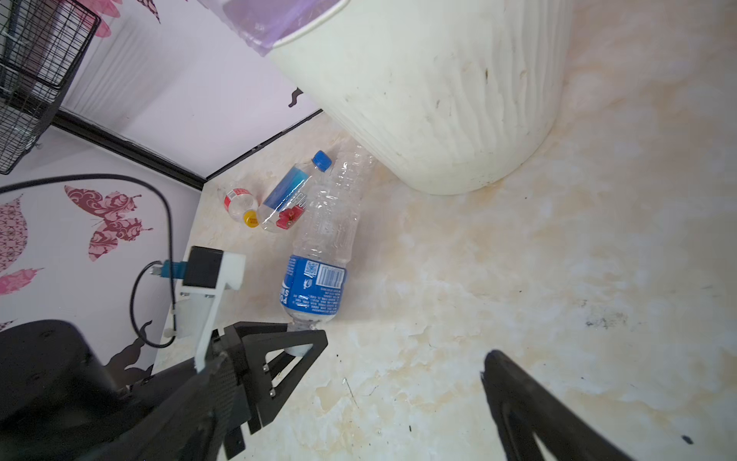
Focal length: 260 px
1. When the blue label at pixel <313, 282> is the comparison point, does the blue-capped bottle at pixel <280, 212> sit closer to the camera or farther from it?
farther
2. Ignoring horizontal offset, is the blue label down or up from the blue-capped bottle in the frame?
down
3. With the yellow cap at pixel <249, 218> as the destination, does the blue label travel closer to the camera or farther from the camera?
farther
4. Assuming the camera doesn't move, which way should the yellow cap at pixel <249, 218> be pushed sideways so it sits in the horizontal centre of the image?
right
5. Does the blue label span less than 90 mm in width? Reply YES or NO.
YES
